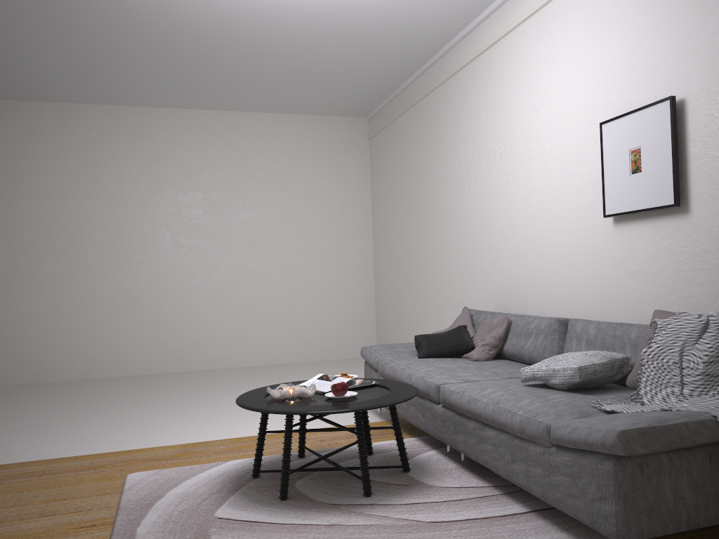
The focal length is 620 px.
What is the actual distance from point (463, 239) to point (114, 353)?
4395 millimetres

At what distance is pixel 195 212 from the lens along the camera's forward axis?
25.1 feet

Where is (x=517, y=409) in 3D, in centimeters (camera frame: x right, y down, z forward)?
(59, 61, 273)

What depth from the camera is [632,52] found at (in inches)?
141

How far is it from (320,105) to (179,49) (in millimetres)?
2280

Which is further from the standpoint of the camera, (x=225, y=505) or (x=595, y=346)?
(x=595, y=346)

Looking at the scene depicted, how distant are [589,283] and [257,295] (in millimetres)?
4844

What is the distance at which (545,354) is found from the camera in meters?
3.82

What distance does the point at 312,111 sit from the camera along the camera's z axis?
26.2ft

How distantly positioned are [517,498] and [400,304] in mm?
4658

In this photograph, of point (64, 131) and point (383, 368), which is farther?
point (64, 131)

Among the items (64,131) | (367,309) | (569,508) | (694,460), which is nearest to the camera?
(694,460)

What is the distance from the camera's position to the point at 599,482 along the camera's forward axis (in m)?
2.16

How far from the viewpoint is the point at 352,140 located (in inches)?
327

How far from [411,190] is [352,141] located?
1.74m

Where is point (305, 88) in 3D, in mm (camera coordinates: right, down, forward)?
(-885, -2049, 6997)

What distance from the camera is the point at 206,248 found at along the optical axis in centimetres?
768

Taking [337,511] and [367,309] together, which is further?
[367,309]

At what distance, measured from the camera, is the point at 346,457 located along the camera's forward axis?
11.6 feet

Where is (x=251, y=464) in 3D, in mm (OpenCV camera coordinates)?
(-746, 1091, 3483)

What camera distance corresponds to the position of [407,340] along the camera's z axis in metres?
7.21

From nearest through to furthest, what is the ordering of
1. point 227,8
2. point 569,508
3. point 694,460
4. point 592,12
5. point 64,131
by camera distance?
point 694,460 → point 569,508 → point 592,12 → point 227,8 → point 64,131

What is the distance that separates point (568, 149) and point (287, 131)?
4695mm
